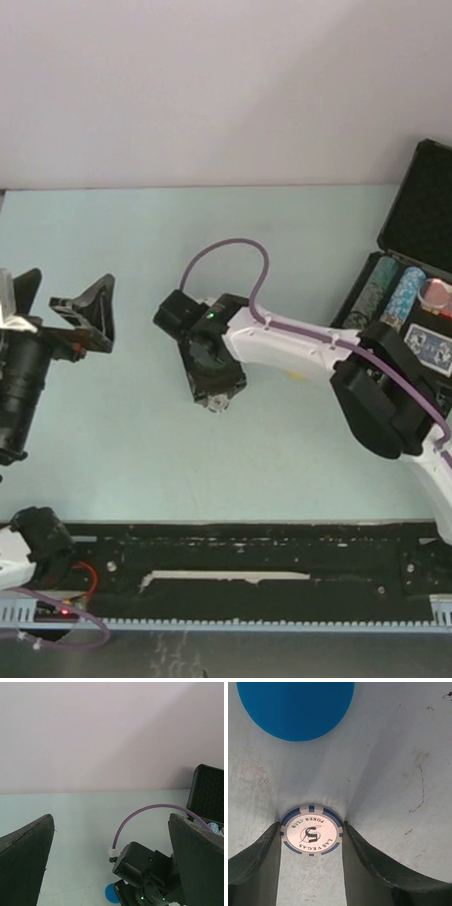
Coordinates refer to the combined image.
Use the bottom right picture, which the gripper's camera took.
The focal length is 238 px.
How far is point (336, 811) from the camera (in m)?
0.142
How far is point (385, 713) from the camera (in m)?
0.110
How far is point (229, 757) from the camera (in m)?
0.125
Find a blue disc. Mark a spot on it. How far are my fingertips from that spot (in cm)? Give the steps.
Where the fingertips would meet: at (312, 829), depth ≈ 14.9 cm
Blue disc: at (295, 700), depth ≈ 10.5 cm
Forward = object depth - fingertip depth = 10.5 - 14.9 = -4.4 cm
Right of the fingertips ≈ -0.7 cm
Down from the fingertips ≈ -6.2 cm
Total distance = sqrt(forward^2 + right^2 + down^2) = sqrt((-4.4)^2 + (-0.7)^2 + (-6.2)^2) = 7.6 cm
